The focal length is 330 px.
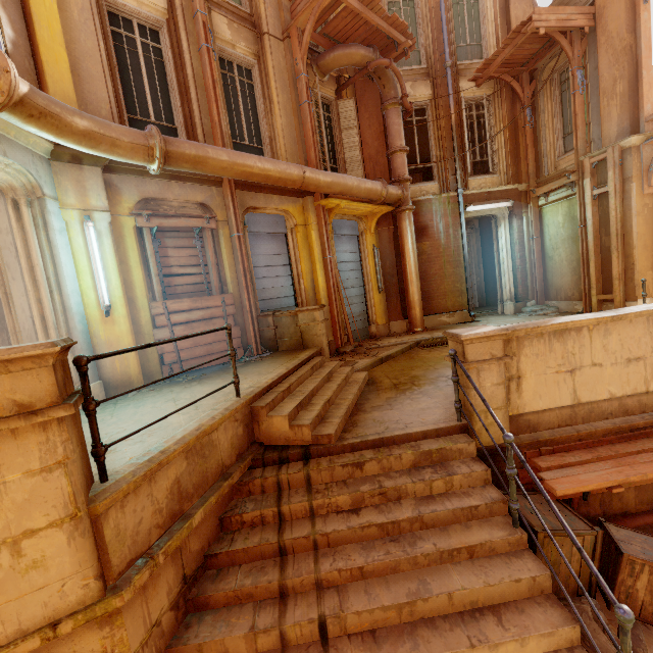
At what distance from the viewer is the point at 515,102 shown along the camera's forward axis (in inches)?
436

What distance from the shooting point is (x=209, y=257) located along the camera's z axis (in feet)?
23.1

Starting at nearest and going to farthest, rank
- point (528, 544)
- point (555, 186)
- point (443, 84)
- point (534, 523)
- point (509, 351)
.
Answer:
point (528, 544), point (534, 523), point (509, 351), point (555, 186), point (443, 84)

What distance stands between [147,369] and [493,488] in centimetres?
590

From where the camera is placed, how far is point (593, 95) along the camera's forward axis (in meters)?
9.20

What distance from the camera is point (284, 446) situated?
4352mm

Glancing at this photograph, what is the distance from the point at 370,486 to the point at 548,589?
1.80m

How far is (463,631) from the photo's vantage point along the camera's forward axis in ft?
9.09

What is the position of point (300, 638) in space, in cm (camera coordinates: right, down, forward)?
(-23, 272, 285)

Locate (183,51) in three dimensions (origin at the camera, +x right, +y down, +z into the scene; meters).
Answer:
(-3.03, -5.81, 6.90)

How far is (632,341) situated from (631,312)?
398mm

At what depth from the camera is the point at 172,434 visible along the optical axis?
341cm

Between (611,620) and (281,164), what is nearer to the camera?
(611,620)

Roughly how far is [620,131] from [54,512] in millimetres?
13050

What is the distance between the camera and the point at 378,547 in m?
3.33

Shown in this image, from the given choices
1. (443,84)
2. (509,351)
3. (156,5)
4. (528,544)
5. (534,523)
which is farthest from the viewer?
(443,84)

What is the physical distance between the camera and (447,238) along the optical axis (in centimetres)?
1141

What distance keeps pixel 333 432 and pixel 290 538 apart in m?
1.27

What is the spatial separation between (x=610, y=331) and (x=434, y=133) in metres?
9.81

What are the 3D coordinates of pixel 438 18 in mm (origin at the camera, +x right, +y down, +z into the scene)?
(3697, -10180, 10805)

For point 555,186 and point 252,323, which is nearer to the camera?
point 252,323

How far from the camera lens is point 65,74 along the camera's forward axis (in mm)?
5309

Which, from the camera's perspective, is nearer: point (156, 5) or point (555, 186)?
point (156, 5)
